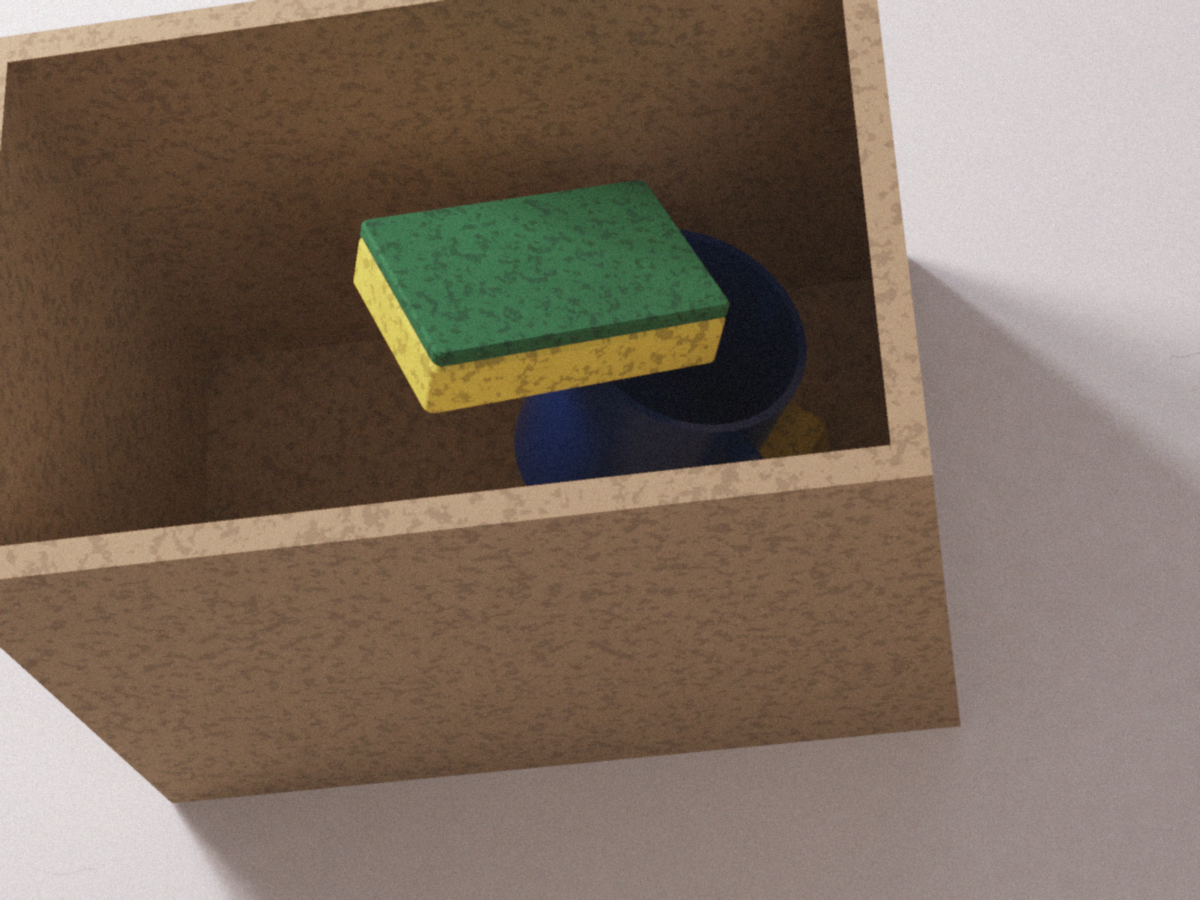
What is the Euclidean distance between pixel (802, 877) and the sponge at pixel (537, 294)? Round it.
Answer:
Approximately 25 cm.
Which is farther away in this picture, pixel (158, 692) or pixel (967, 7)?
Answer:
Pixel (967, 7).
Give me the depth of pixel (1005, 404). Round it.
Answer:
Approximately 93 cm.
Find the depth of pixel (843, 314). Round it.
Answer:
Approximately 96 cm.
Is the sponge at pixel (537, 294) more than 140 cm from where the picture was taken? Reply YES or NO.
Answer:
NO.
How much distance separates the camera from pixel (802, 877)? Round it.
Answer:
Approximately 87 cm.
